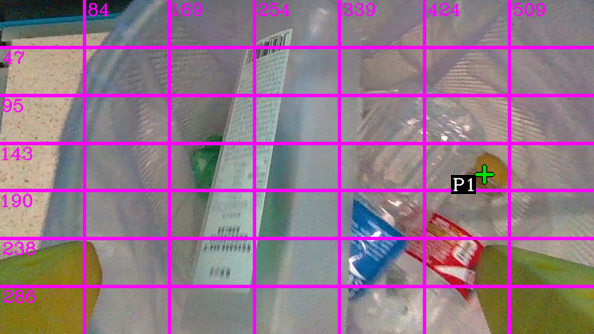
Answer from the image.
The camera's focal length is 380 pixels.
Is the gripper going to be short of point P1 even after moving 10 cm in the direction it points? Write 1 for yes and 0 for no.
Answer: 1
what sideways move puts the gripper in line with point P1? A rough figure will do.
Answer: right: 13 cm
